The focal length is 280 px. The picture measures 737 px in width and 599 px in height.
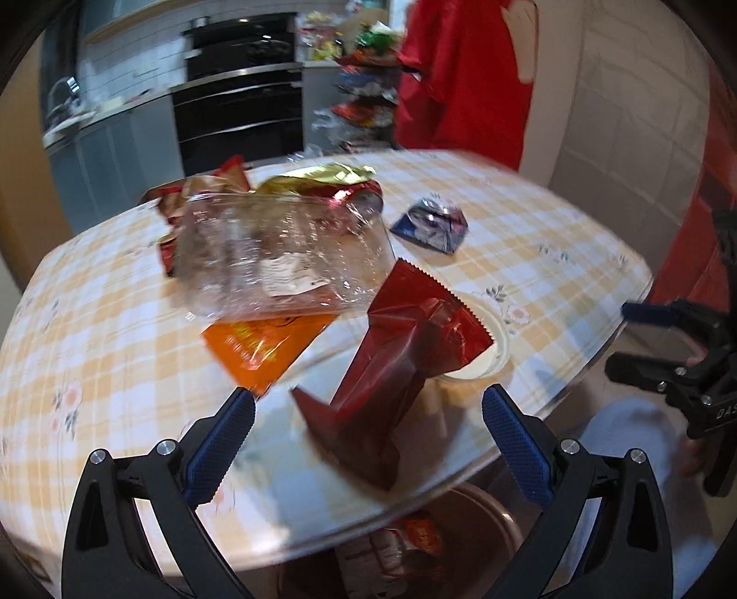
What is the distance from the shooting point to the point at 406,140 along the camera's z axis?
0.88 metres

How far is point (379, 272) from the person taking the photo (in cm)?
27.9

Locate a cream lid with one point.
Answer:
[471, 369]

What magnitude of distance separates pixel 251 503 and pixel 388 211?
0.36 metres

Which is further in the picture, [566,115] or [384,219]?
[566,115]

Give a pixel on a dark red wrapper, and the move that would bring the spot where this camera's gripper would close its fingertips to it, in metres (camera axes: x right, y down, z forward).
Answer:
[395, 368], offset (0.015, -0.003, 0.011)

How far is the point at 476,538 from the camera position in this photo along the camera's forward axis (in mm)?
245

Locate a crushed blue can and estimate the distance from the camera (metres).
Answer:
(432, 226), 0.301 metres

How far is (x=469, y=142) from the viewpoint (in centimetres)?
65.9

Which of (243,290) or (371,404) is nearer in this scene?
(371,404)

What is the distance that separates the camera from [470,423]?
0.18 meters

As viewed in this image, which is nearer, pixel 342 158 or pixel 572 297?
pixel 572 297

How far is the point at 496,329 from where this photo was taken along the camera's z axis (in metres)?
0.24

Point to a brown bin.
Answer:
[460,530]

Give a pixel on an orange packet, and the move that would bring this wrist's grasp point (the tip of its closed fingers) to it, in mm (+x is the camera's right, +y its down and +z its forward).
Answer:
[262, 350], offset (-78, -2, 72)

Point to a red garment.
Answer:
[460,69]

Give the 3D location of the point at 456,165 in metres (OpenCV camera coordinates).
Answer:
(0.208, -0.327, 0.576)

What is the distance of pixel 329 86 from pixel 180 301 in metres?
1.90

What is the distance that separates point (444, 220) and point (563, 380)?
0.24 meters

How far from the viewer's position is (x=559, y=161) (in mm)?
777

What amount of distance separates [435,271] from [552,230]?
281 millimetres

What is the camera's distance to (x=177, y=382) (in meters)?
0.18

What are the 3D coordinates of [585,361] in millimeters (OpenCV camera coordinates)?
(217, 54, 216)
